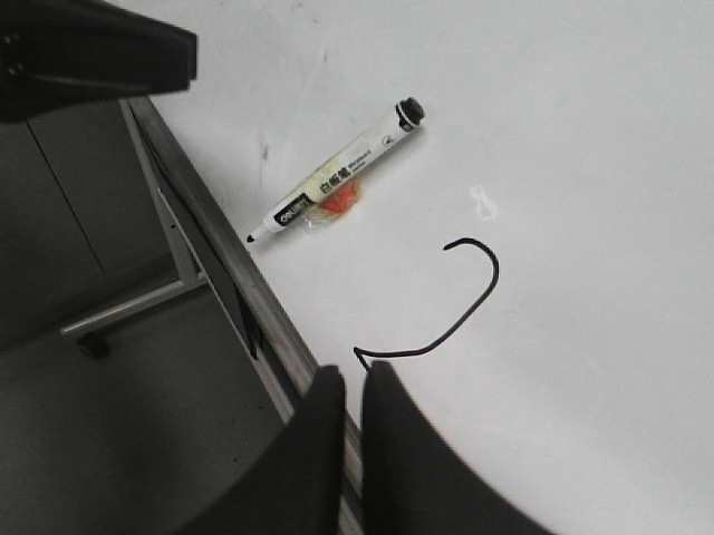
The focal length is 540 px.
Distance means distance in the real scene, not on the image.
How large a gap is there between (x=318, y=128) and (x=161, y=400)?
1.075 meters

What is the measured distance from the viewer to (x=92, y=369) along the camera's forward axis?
4.252ft

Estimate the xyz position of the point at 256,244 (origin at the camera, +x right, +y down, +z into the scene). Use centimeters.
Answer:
(-7.1, -0.8, 36.6)

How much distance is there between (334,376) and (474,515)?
1.82 inches

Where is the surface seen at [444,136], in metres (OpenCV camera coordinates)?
(0.044, -0.063, 0.289)

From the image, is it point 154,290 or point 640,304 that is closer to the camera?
point 640,304

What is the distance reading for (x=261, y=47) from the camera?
39.4 centimetres

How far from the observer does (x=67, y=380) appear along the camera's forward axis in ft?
4.219

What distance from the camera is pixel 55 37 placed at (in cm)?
20.5

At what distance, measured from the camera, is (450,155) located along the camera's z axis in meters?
0.285

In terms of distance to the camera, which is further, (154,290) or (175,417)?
(154,290)

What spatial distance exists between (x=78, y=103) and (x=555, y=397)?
0.231 m

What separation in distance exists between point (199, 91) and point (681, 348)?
373 millimetres

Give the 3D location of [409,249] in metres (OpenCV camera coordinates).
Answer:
(0.026, -0.004, 0.291)

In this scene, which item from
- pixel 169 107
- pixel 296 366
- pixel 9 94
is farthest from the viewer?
pixel 169 107

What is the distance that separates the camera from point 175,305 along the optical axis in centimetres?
136.8

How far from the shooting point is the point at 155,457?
3.867 feet

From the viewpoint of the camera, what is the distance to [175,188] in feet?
1.410

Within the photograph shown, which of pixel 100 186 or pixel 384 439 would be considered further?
pixel 100 186

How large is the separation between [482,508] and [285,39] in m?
0.369

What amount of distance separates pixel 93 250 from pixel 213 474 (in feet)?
1.788

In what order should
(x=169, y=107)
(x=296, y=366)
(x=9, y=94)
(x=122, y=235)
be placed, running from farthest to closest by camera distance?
(x=122, y=235)
(x=169, y=107)
(x=296, y=366)
(x=9, y=94)

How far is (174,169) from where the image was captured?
16.88 inches
